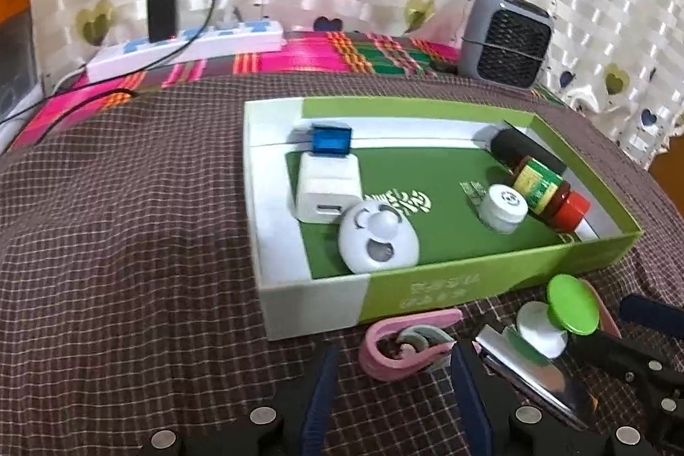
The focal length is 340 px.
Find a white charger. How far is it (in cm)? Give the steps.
Pixel: (329, 182)
Edges: (297, 187), (361, 189)
Apparent size = √((361 - 297)² + (189 - 187)²) = 64 px
True size ≈ 3.2 cm
Depth = focal length × true size / apparent size = 340 × 3.2 / 64 = 17.0 cm
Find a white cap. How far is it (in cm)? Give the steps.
Pixel: (502, 207)
Edges: (483, 198), (522, 220)
Apparent size = √((522 - 483)² + (220 - 198)²) = 45 px
True size ≈ 2.6 cm
Depth = focal length × true size / apparent size = 340 × 2.6 / 45 = 19.6 cm
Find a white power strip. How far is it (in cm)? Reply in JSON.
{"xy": [252, 37], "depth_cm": 31.1}
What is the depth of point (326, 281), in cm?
11.0
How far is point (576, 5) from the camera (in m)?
0.44
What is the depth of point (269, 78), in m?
0.27
